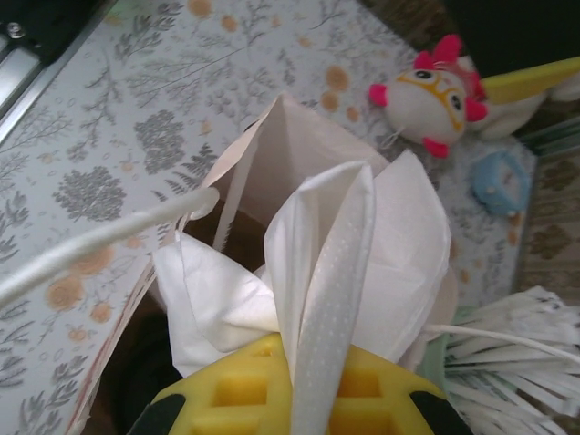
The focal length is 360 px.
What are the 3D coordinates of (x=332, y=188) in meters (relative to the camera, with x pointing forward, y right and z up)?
(0.088, 0.010, 0.007)

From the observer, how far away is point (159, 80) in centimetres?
40.1

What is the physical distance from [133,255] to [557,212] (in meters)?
0.70

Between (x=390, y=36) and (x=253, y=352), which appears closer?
(x=253, y=352)

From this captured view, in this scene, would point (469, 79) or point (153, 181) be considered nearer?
point (153, 181)

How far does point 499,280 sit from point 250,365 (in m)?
0.63

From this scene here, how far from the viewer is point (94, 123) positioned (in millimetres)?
367

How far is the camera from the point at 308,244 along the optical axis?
8.3 cm

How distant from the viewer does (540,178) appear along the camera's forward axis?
696mm

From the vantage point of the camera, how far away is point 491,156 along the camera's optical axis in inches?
23.19

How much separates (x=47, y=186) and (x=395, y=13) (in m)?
0.59

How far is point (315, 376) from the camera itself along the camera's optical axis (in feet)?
0.21

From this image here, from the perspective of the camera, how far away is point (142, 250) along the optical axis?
369 mm

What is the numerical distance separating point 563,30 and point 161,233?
358 mm

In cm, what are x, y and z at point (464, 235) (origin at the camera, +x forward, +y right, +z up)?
(56.9, 28.1, -2.9)

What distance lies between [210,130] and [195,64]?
8.3 centimetres

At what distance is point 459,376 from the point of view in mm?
333

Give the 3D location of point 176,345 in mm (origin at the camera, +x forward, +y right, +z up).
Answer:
(107, -34, -39)

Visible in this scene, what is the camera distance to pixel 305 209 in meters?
0.09

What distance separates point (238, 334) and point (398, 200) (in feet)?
0.33

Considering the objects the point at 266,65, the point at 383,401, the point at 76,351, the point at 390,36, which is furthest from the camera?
the point at 390,36

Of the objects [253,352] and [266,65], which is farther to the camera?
[266,65]

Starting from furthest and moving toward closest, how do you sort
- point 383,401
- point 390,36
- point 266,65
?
point 390,36, point 266,65, point 383,401
